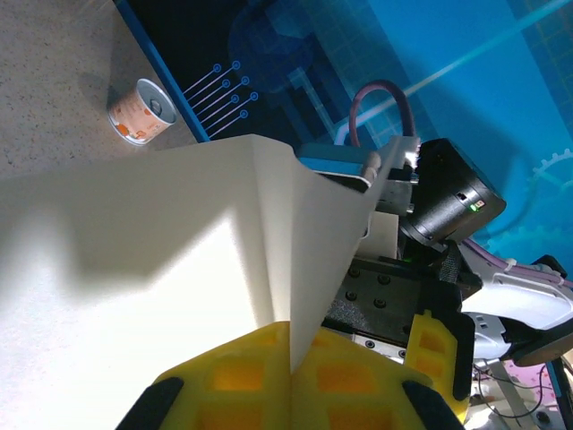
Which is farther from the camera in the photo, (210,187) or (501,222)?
(501,222)

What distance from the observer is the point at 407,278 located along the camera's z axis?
0.18m

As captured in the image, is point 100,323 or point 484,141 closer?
point 100,323

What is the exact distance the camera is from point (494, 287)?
0.33 metres

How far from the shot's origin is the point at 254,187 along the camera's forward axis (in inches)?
5.50

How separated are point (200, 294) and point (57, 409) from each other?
0.09 m

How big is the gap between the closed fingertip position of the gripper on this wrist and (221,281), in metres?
0.06

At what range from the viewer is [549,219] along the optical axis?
687mm

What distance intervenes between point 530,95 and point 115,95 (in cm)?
71.5

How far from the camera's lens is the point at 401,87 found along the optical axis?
669 mm

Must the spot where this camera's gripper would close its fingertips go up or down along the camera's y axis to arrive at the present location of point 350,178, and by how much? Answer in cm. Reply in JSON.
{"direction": "up", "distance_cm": 5.1}

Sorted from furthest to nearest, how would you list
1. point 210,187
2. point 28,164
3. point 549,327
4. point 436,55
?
point 436,55
point 549,327
point 28,164
point 210,187

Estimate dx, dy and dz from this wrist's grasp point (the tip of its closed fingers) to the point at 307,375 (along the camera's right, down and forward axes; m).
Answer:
(0.003, -0.004, -0.027)

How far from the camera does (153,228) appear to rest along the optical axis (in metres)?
0.14

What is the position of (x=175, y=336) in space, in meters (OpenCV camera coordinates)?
(-0.048, 0.053, 0.150)

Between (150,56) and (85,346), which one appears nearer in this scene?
(85,346)

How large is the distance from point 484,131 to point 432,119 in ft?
0.33

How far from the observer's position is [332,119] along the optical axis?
71.2 centimetres

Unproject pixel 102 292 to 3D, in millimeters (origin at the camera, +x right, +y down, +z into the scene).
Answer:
(-79, 33, 148)

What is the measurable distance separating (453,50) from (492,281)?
484 millimetres

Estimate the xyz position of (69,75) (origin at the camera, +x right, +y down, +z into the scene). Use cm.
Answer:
(-29.1, -18.6, 46.2)

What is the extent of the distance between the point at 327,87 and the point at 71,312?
64.8cm

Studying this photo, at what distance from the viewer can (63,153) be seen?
393 millimetres

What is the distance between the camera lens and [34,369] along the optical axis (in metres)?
0.15

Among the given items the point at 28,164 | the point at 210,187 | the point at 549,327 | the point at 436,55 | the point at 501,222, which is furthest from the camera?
the point at 501,222

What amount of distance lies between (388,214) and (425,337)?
62mm

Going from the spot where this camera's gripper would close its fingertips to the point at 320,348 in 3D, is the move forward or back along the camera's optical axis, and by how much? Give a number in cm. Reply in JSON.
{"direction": "back", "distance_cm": 1.8}
